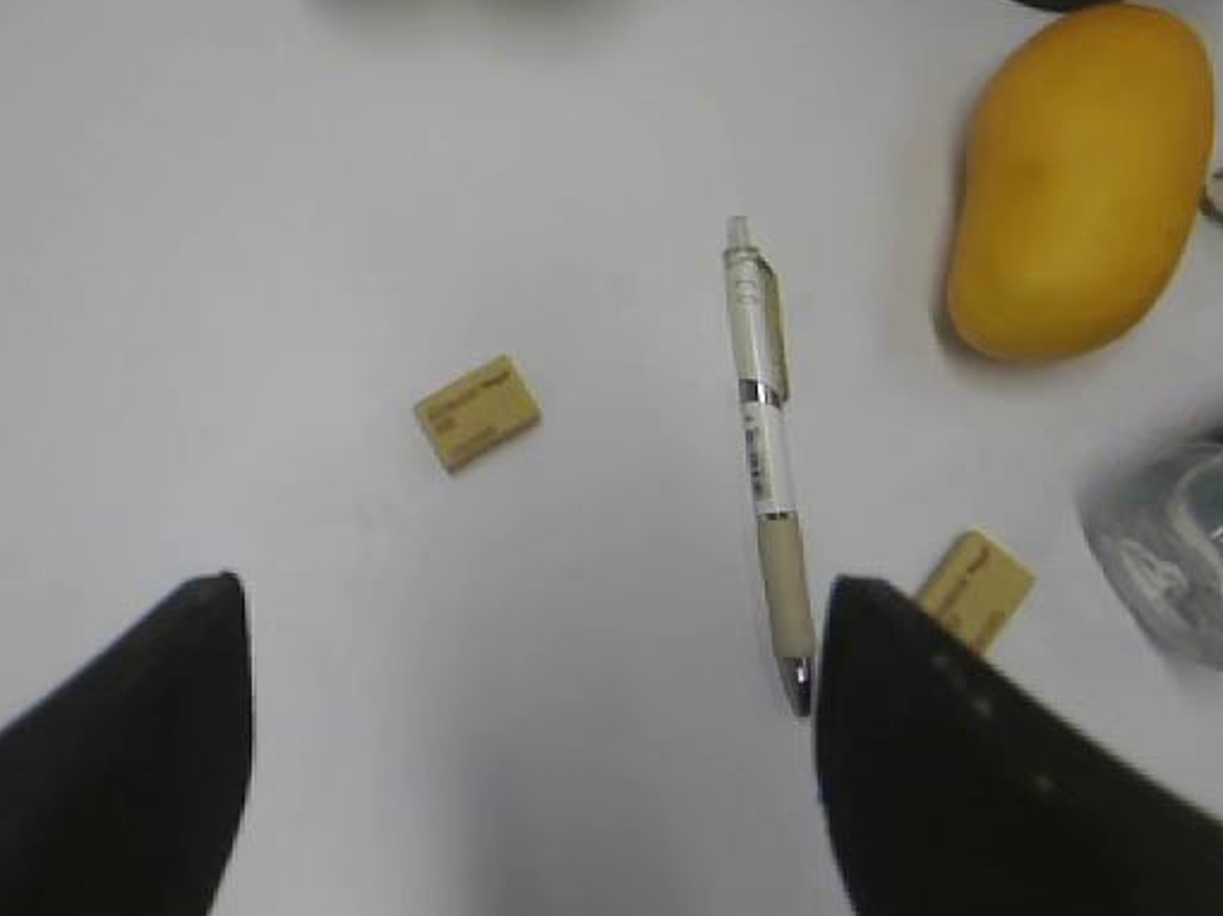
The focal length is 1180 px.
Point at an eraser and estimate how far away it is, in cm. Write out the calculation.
Pixel: (478, 411)
Opposite edges: (429, 442), (526, 384)
Span in pixels = √((526 − 429)² + (442 − 384)²) = 113 px
Real span ≈ 3.2 cm
Distance = focal length × real span / span in pixels = 1180 × 3.2 / 113 = 33.4 cm
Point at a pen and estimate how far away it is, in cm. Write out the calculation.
Pixel: (761, 452)
Opposite edges: (747, 228), (795, 712)
Span in pixels = √((795 − 747)² + (712 − 228)²) = 486 px
Real span ≈ 14.2 cm
Distance = focal length × real span / span in pixels = 1180 × 14.2 / 486 = 34.5 cm
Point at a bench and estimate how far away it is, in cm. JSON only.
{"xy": [27, 245], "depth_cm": 35.9}
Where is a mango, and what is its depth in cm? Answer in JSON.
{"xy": [1080, 178], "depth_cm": 32.0}
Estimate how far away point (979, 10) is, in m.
0.394
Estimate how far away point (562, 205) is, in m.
0.368
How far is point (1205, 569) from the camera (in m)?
0.305
